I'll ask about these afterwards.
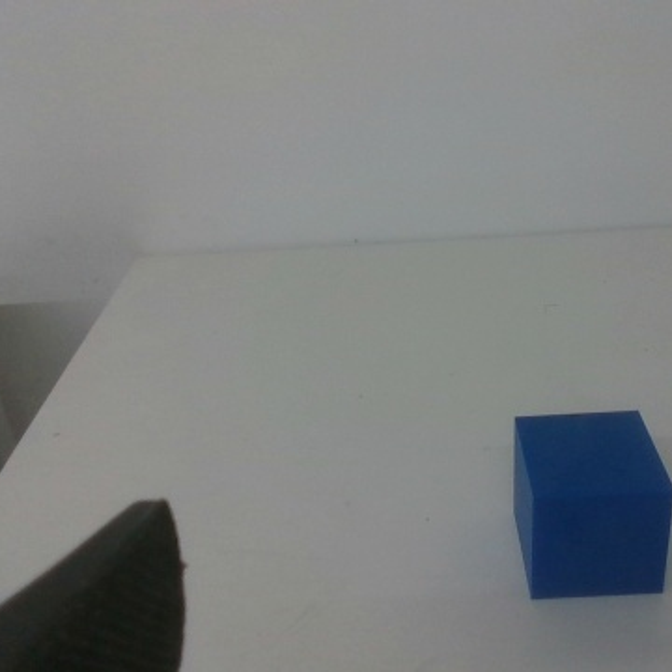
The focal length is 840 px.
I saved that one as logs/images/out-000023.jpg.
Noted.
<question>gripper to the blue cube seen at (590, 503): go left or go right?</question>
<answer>In the photo, the blue cube seen at (590, 503) is found to the right of the gripper.</answer>
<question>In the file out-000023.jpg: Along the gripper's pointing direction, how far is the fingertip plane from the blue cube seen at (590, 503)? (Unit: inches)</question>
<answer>Along the tool axis, the blue cube seen at (590, 503) sits beyond the tool tip by 6.0 in.</answer>
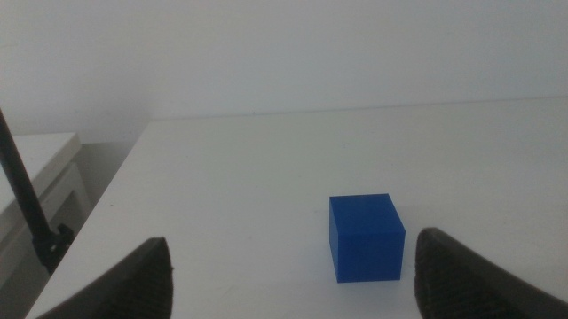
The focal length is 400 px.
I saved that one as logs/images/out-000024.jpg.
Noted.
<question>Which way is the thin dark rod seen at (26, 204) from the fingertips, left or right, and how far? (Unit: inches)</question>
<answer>Centering the tool tip on the thin dark rod seen at (26, 204) calls for a sideways translation of 10.3 in left.</answer>
